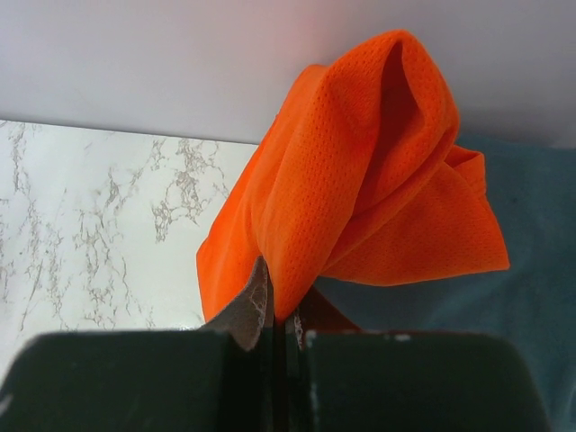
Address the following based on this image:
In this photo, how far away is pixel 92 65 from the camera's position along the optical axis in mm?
330

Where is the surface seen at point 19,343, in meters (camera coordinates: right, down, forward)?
(-0.322, 0.153, 0.420)

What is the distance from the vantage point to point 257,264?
12.7 cm

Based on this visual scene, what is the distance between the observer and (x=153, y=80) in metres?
0.34

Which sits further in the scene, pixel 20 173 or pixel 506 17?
pixel 20 173

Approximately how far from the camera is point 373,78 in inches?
3.74

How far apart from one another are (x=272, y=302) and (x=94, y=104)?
1.374 ft

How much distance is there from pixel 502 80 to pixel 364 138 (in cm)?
21.2

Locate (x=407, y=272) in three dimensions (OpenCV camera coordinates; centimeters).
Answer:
(5.4, 2.5, 15.6)

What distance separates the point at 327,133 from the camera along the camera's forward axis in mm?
96

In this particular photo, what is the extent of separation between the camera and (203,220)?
42.5 centimetres

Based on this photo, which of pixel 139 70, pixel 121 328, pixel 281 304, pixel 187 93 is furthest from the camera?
pixel 121 328

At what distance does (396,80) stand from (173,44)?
236 millimetres

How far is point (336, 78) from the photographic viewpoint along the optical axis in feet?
0.31

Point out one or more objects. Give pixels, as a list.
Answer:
- slate-blue cloth (531,361)

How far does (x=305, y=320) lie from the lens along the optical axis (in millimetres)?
83

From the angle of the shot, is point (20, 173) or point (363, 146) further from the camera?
point (20, 173)
